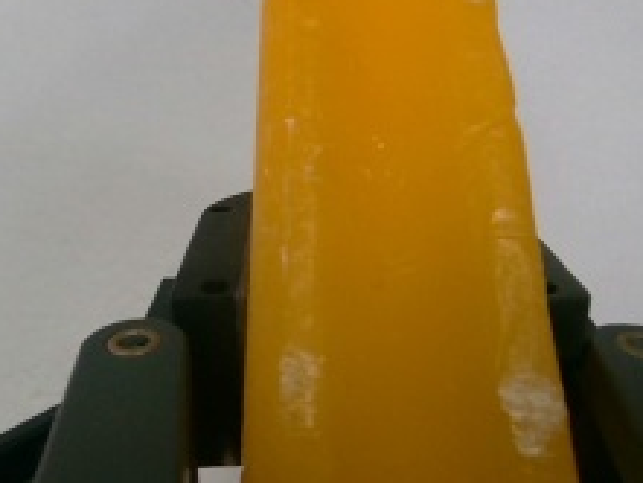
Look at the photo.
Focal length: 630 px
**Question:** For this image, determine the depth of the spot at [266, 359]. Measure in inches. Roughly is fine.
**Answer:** Roughly 3 in from the viewpoint.

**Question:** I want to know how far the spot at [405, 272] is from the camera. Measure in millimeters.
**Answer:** Its depth is about 76 mm.

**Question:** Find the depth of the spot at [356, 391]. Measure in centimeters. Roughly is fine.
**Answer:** Its depth is about 7 cm.

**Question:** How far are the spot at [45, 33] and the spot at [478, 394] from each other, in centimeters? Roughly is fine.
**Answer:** I'd say 18 cm.

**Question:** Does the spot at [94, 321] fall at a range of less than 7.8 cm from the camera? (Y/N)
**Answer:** N

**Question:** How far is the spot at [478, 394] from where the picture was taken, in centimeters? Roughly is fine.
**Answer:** I'd estimate 7 cm.

